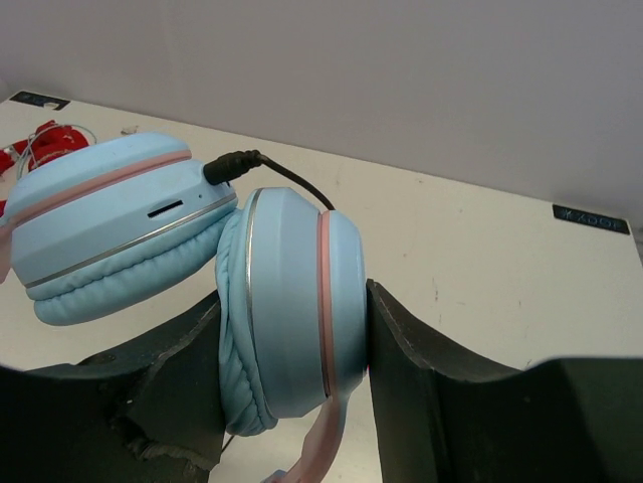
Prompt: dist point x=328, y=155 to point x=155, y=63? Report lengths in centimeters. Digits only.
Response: 31.6

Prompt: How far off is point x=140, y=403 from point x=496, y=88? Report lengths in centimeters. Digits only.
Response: 57.3

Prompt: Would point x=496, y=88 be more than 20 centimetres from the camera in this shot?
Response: yes

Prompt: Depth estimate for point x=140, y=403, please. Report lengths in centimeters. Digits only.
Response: 6.0

